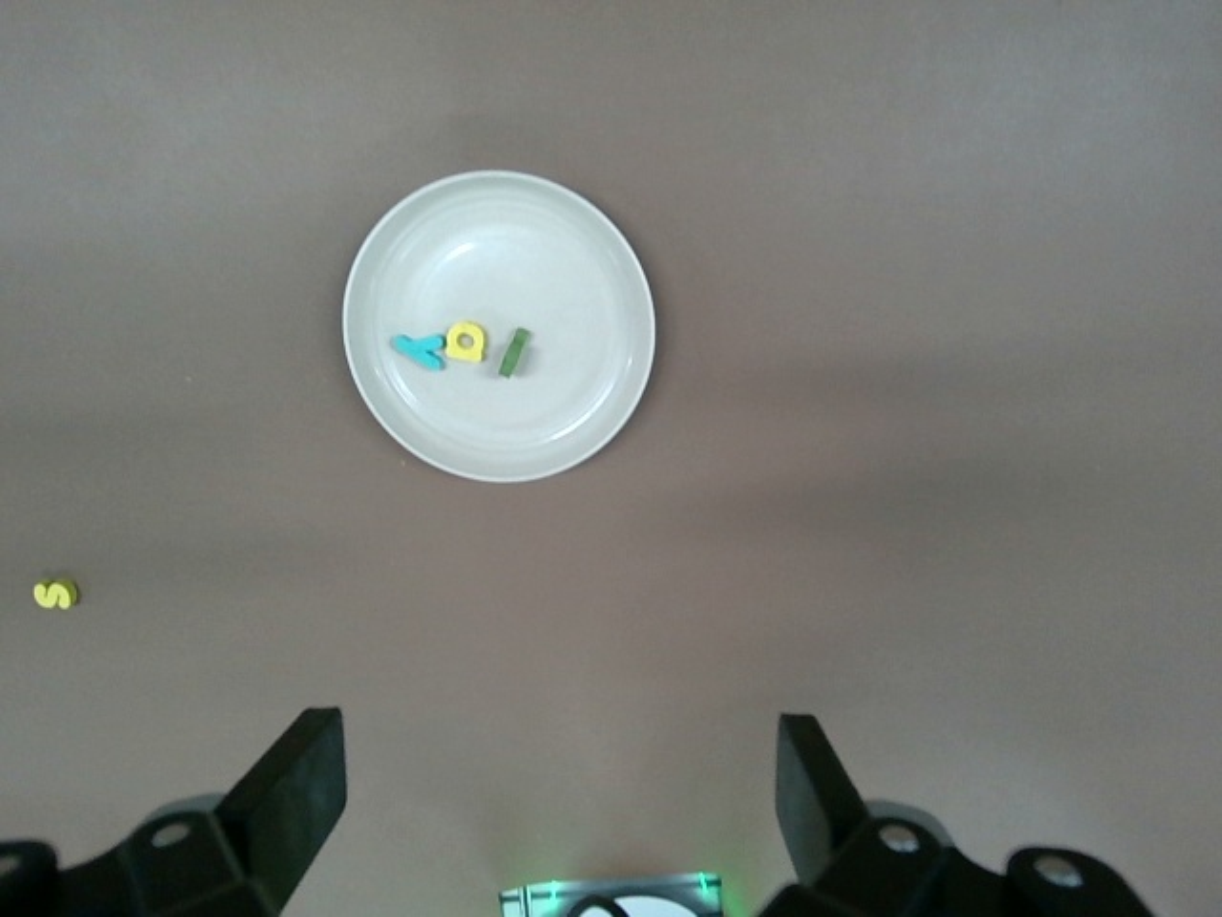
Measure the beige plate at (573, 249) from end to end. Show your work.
Real size ~ 19.9 cm
Endpoints: (342, 326), (655, 326)
Apparent size = 655 - 342 = 313 px
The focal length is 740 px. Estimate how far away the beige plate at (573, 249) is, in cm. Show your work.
Depth = focal length * real size / apparent size = 740 * 19.9 / 313 = 47.0 cm
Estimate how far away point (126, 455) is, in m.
0.511
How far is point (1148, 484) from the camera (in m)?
0.555
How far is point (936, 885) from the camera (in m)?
0.097
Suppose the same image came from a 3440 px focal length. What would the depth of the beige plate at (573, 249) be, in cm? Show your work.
Depth = focal length * real size / apparent size = 3440 * 19.9 / 313 = 218.7 cm
